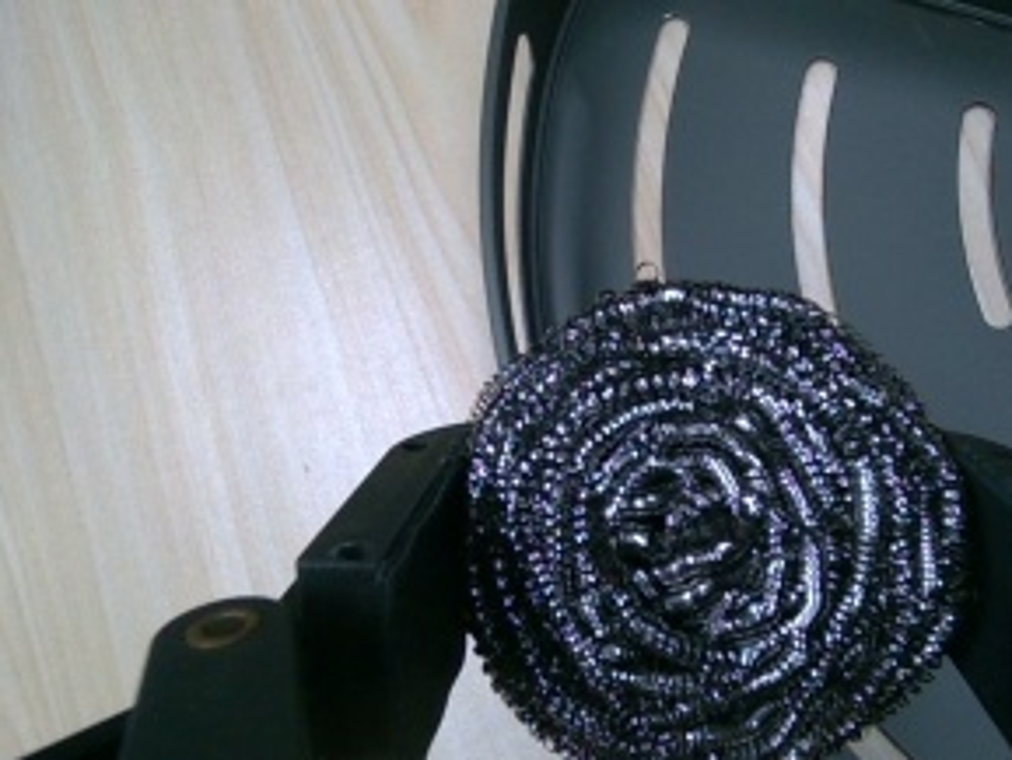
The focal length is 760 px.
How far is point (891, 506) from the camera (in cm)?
6.8
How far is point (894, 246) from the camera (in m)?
0.185
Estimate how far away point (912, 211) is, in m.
0.186
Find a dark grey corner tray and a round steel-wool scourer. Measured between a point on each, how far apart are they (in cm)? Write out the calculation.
Dark grey corner tray: at (1003, 225), depth ≈ 18.3 cm
Round steel-wool scourer: at (716, 541), depth ≈ 6.8 cm
Difference across the image ≈ 10.1 cm
Depth difference = 18.3 - 6.8 = 11.5 cm
Straight-line distance = sqrt(difference across the image^2 + depth difference^2) = sqrt(10.1^2 + 11.5^2) = 15.3 cm
